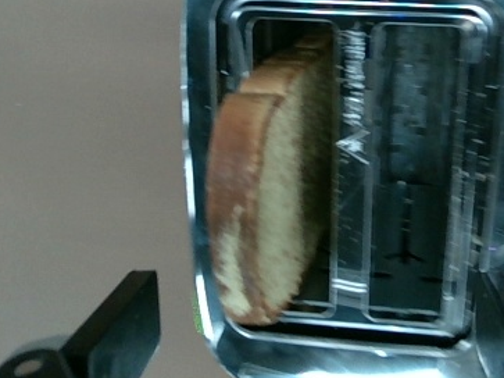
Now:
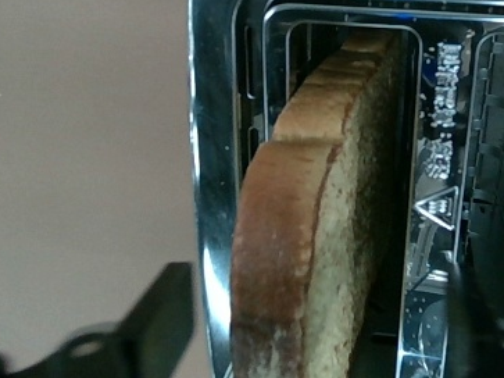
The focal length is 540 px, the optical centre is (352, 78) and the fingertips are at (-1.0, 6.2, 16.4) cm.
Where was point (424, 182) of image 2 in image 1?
[344, 127]
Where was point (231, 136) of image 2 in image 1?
[210, 99]
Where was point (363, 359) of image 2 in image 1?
[311, 283]
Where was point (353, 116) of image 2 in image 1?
[295, 83]
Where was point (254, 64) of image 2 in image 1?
[228, 50]
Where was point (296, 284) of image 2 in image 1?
[248, 175]
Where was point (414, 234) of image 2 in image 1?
[340, 168]
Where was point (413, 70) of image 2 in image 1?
[335, 52]
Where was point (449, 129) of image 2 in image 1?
[359, 90]
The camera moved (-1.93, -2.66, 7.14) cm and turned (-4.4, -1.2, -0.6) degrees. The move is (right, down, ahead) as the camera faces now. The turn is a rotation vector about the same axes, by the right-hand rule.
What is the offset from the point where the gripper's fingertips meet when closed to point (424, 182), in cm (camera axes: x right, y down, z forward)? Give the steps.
Same point in image 1: (344, 127)
Lens distortion: small
With the camera's turn undone = (344, 127) rotated by (4.4, 1.2, 0.6) degrees = (355, 85)
Parallax in y = 85 - 182 = -97 px
Pixels from centre = 85 - 78 = 7 px
Depth = (focal length · move down - pixels from centre · move ahead) / parallax = (540 · (-2.66) - 7 · 7.14) / (-97) = (-1436.4 - 49.98) / (-97) = -1486.38 / (-97) = 15.3 cm
Right of the camera = (x - centre x) · depth / focal length = (424 - 352) · 15.3 / 540 = 2.0 cm
Down from the camera = (y - centre y) · depth / focal length = (182 - 78) · 15.3 / 540 = 2.9 cm
From the fingertips = (right, down, depth) - fingertips = (2.0, 2.9, 15.3) - (-1.0, 6.2, 16.4) = (3.0, -3.3, -1.1) cm
Between the fingers? no
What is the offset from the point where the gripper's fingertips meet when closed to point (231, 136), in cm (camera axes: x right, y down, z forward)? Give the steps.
Same point in image 1: (210, 99)
Lens distortion: small
With the camera's turn undone = (210, 99) rotated by (4.4, 1.2, 0.6) degrees = (222, 56)
Parallax in y = 56 - 136 = -80 px
Pixels from centre = 56 - 78 = -22 px
Depth = (focal length · move down - pixels from centre · move ahead) / parallax = (540 · (-2.66) - (-22) · 7.14) / (-80) = (-1436.4 - (-157.08)) / (-80) = -1279.32 / (-80) = 16.0 cm
Right of the camera = (x - centre x) · depth / focal length = (231 - 352) · 16.0 / 540 = -3.6 cm
Down from the camera = (y - centre y) · depth / focal length = (136 - 78) · 16.0 / 540 = 1.7 cm
From the fingertips = (right, down, depth) - fingertips = (-3.6, 1.7, 16.0) - (-1.0, 6.2, 16.4) = (-2.6, -4.5, -0.4) cm
Between the fingers? no
